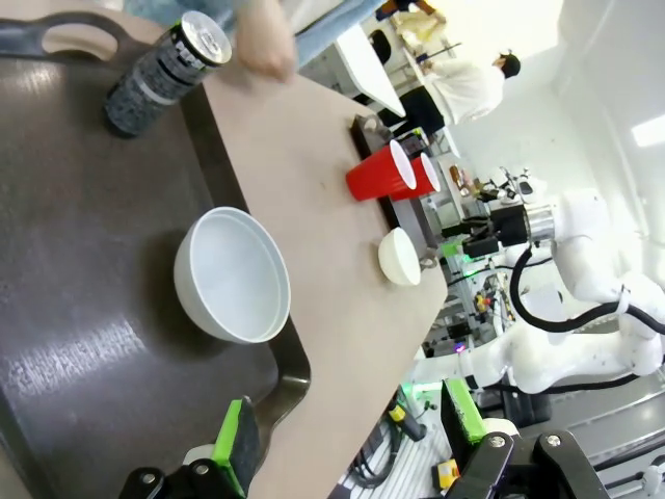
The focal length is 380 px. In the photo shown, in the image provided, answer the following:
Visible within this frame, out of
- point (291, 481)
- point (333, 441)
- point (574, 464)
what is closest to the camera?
point (574, 464)

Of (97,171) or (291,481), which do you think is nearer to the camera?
(97,171)

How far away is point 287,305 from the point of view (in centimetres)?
34.1

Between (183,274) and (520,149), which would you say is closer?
(183,274)

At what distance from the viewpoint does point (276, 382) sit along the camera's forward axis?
0.359 meters

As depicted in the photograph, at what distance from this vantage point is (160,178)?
307mm

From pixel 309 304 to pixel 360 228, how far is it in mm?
259

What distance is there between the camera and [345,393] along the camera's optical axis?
0.458 m

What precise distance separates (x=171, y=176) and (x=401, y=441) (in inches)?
33.23

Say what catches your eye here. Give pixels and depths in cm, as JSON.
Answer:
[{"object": "mark cup", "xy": [379, 172], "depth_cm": 65.1}]

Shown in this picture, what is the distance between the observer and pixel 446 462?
1.038m

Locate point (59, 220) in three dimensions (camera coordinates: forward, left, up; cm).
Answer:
(21.1, 18.7, 2.4)

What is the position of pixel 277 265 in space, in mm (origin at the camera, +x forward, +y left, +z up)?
(350, 51, -10)

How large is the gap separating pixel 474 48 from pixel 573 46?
1005 millimetres

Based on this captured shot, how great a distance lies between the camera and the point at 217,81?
43.3 cm

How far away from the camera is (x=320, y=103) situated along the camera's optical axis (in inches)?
28.31

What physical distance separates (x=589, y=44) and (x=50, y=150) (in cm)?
370.1

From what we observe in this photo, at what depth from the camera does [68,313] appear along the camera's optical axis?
201mm
